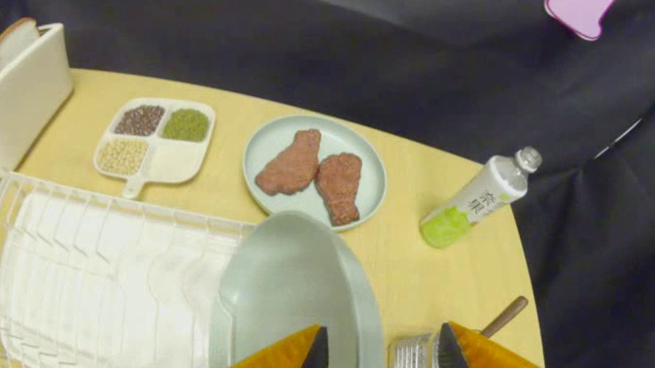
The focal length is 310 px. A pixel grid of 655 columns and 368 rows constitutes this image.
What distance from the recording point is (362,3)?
1.408 ft

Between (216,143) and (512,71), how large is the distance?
1.849 feet

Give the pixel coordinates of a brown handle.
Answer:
(506, 317)

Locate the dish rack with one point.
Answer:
(77, 286)

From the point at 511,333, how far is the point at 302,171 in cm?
42.7

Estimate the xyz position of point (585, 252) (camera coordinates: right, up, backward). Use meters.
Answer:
(0.690, -0.205, -0.614)

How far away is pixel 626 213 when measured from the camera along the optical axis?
517mm

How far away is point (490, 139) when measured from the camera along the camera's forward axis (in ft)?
2.182

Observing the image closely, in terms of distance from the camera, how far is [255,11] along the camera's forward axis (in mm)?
439

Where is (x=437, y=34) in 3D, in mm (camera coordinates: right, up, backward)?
(177, 308, -466)

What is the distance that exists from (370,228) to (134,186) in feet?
1.113

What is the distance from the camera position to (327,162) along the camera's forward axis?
452 millimetres

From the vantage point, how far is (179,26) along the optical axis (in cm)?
44.6

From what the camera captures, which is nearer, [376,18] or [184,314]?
[184,314]

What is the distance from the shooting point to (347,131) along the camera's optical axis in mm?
502

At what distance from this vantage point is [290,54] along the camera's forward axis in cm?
52.0

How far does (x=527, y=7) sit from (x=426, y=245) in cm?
51.7

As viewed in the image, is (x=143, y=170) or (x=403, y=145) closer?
(x=143, y=170)

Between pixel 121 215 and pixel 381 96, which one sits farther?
pixel 381 96
